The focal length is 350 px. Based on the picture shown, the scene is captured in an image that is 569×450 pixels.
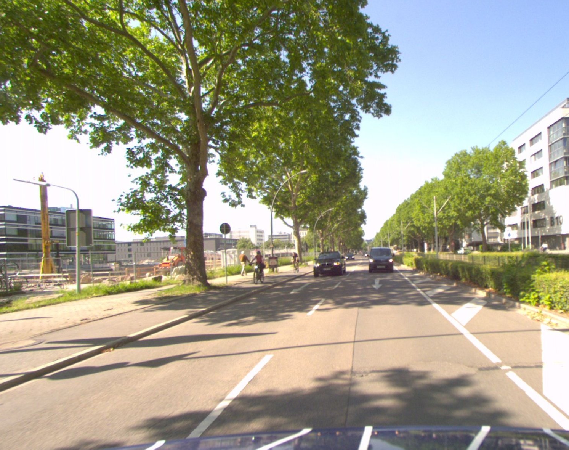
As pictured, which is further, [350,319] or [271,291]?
[271,291]

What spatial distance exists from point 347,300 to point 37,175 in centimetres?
7328

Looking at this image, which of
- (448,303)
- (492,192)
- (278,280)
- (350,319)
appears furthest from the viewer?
(492,192)

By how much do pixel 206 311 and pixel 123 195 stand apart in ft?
17.9

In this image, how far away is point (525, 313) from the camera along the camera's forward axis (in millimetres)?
7125

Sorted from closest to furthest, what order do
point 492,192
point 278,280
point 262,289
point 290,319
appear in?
point 290,319 → point 262,289 → point 278,280 → point 492,192

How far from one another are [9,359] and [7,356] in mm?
301

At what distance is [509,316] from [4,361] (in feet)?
33.4

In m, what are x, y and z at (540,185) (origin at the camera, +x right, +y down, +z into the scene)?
(48.69, -7.95, 57.85)

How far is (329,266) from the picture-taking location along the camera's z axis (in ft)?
75.2

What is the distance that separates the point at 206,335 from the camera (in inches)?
326

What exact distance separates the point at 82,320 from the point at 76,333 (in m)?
1.72

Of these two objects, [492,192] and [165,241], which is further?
[492,192]

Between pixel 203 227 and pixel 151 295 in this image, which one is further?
pixel 203 227

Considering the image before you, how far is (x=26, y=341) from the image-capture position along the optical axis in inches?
337

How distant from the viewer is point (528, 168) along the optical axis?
2468 inches

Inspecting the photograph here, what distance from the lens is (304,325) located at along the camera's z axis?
8155 mm

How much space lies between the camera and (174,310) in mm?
11708

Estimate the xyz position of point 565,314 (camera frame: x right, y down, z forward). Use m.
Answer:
(5.75, 1.82, 5.91)

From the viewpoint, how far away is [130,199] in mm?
14069

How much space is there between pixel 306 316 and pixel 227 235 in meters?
10.5

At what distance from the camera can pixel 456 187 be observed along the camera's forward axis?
57.6m

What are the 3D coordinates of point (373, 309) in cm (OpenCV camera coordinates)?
(268, 253, 999)
